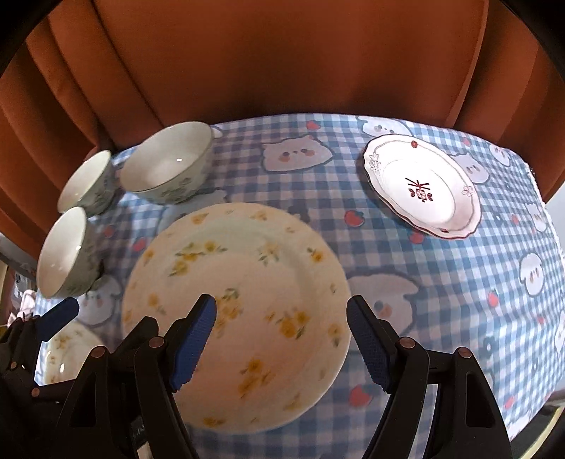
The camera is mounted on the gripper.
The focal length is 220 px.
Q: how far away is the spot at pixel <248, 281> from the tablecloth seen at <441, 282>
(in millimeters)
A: Around 206 millimetres, point to point.
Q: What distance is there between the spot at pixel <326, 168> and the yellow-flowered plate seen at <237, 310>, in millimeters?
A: I'd say 206 millimetres.
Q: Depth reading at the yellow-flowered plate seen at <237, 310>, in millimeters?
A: I'd estimate 186 millimetres.
